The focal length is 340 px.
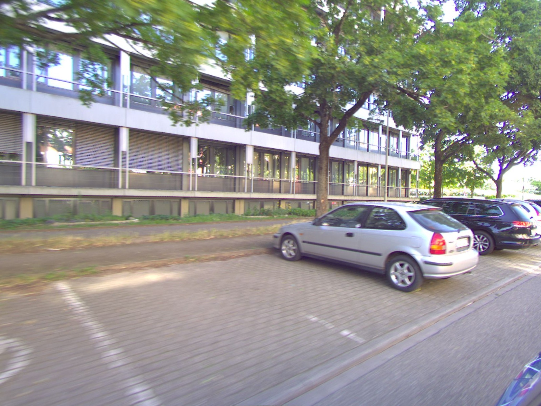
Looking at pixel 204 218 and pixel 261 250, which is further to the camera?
pixel 204 218

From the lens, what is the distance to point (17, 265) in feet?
18.0

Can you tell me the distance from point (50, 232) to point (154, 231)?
9.01 feet

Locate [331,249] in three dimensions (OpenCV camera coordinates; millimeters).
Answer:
(1179, 858, 6516)

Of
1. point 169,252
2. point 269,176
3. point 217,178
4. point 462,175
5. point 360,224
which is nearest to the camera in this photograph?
point 360,224

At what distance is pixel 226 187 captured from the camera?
2138 cm

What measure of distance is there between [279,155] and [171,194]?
943 cm

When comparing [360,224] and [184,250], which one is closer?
[360,224]

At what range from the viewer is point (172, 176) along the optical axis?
1905 centimetres

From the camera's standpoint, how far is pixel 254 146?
74.4 feet

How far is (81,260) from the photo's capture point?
610 centimetres

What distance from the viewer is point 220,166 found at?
76.5 feet

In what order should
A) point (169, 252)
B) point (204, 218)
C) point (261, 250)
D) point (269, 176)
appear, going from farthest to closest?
point (269, 176) → point (204, 218) → point (261, 250) → point (169, 252)

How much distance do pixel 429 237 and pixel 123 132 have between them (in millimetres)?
14916

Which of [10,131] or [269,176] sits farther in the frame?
[269,176]

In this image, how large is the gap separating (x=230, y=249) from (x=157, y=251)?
158 cm

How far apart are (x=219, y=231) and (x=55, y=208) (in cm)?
977

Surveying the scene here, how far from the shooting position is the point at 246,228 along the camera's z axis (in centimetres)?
1161

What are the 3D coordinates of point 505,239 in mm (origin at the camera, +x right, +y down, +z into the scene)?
(6017, 901, 8677)

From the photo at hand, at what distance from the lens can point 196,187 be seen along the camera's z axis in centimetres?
1872

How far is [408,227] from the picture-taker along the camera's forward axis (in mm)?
5437

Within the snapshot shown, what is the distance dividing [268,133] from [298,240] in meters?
15.5

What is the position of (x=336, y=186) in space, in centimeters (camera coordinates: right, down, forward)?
(564, -133, 2878)
